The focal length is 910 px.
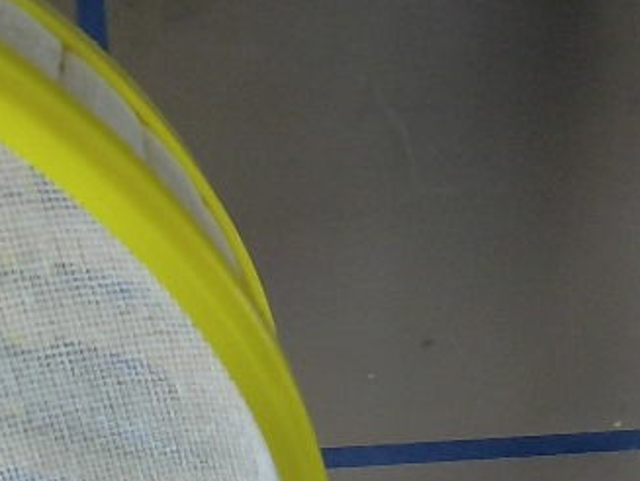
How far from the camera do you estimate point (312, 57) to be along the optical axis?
1.091 feet

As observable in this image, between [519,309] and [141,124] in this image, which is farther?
[519,309]

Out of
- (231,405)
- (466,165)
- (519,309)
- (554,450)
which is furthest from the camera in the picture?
(554,450)

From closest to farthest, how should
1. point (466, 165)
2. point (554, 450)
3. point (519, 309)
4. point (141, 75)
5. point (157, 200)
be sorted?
point (157, 200) → point (141, 75) → point (466, 165) → point (519, 309) → point (554, 450)

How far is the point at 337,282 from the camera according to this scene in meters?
0.362

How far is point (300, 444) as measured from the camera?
14.4cm

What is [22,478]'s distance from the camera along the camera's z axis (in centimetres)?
18.1

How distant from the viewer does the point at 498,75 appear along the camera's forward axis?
1.126ft

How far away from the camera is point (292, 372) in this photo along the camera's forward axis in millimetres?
373

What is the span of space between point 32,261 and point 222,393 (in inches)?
1.71

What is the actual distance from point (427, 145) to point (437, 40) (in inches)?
1.54

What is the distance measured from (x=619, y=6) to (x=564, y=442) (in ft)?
0.596

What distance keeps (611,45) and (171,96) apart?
0.533 ft

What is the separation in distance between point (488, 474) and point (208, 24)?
225mm

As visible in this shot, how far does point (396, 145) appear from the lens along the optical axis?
13.67 inches

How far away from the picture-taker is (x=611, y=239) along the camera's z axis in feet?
1.216

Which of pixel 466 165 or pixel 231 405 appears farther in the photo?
pixel 466 165

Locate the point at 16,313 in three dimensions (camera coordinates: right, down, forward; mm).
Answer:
(-58, 14, 169)

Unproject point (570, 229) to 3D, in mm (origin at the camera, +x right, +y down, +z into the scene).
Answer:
(98, -4, 367)

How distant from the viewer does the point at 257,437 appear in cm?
15.5

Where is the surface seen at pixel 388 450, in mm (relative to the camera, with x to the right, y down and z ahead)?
(29, 90, 391)

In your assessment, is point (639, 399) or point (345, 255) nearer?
point (345, 255)

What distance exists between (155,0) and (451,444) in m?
0.219
